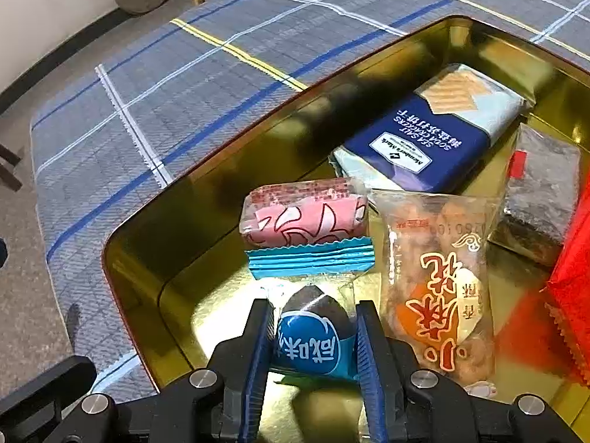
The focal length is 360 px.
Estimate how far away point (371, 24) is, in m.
0.283
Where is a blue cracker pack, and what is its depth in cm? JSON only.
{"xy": [433, 136], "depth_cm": 17.1}
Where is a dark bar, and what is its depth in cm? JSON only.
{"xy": [542, 194], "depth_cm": 13.1}
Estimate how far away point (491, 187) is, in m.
0.168
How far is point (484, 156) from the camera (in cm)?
17.8
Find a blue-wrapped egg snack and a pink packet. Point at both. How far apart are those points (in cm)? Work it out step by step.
Blue-wrapped egg snack: at (316, 335), depth: about 10.4 cm
Pink packet: at (304, 212), depth: about 13.8 cm
Gap in the image plane: about 3.7 cm
Depth gap = 13.8 - 10.4 = 3.4 cm
Total distance = sqrt(gap in the image plane^2 + depth gap^2) = sqrt(3.7^2 + 3.4^2) = 5.0 cm
